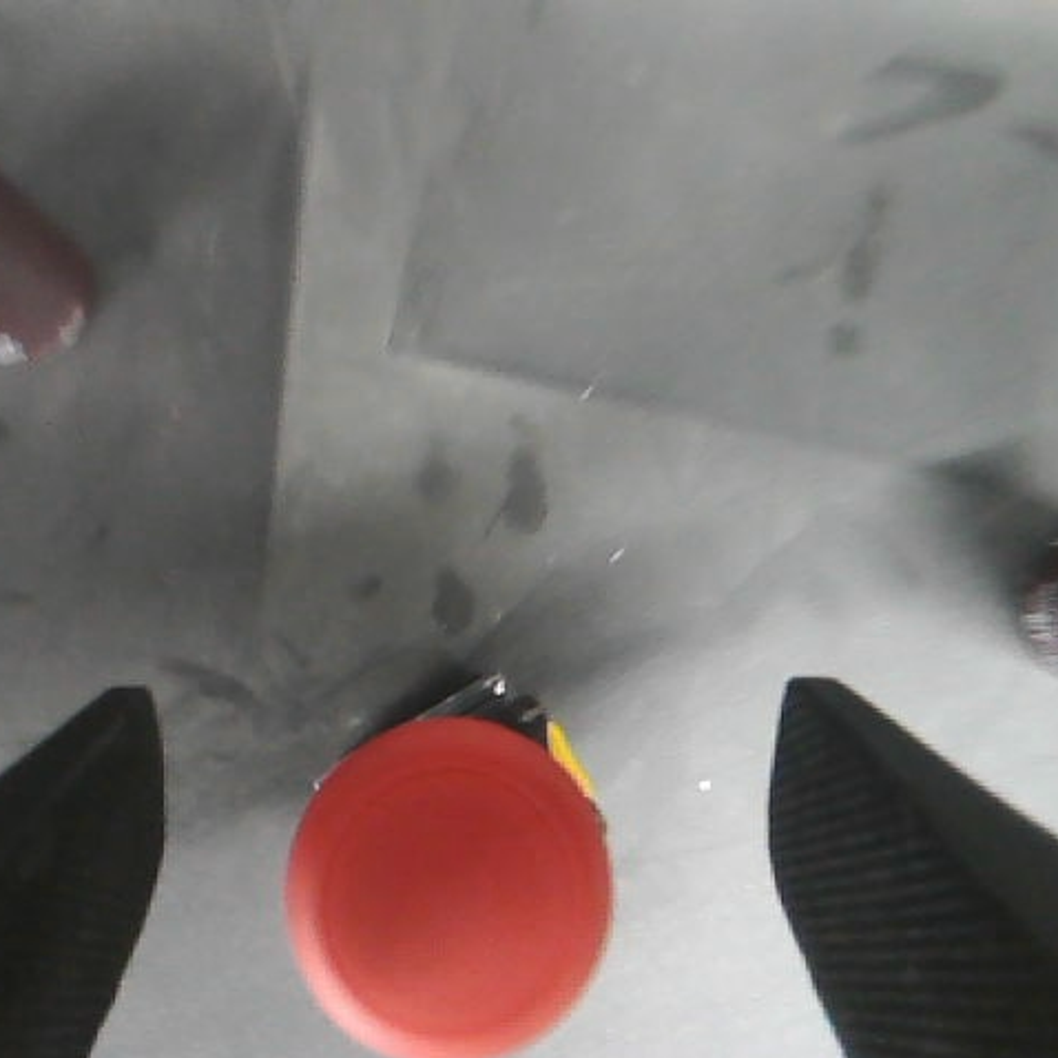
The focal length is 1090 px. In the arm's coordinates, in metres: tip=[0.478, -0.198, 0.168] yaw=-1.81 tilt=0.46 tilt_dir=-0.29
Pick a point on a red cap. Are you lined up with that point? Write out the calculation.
Red cap: pixel (448, 897)
Spot straight below the gripper: (470, 733)
Offset right in the picture ≈ -0.003 m
Offset up in the picture ≈ -0.019 m
Picture right, in the arm's axes = (cos(yaw), sin(yaw)) = (cos(-1.81), sin(-1.81)) = (-0.237, -0.972)
Picture up, in the arm's axes = (-sin(yaw), cos(yaw)) = (0.972, -0.237)
Move = offset right · picture right + offset up · picture up = -0.003 · (-0.237, -0.972) + (-0.019) · (0.972, -0.237) = (-0.018, 0.007) m
Goal = tip + move = (0.478, -0.198) + (-0.018, 0.007) = (0.460, -0.191) m
Length of the move = √((-0.018)² + 0.007²) = 0.019 m
Lined up (within 0.02 m)? 0.019 < 0.02, so yes
